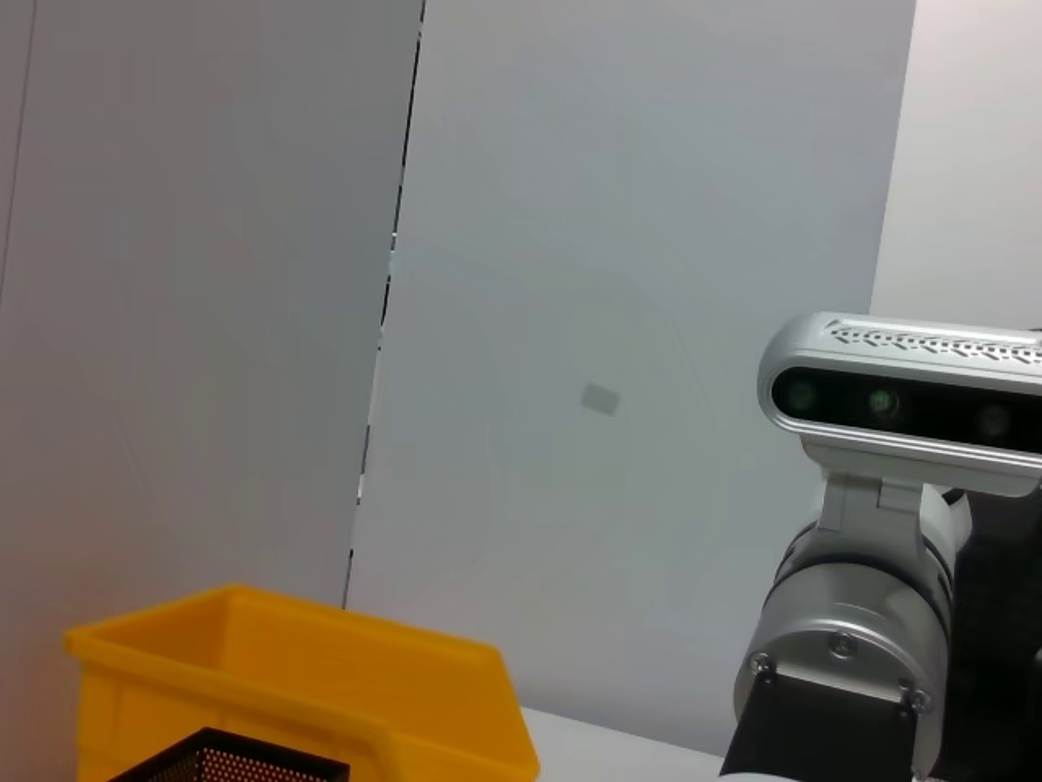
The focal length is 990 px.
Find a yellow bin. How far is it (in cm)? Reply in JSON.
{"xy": [407, 704], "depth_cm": 57.3}
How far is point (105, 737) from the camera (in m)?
0.50
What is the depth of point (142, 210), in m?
0.57
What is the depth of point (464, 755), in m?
0.56
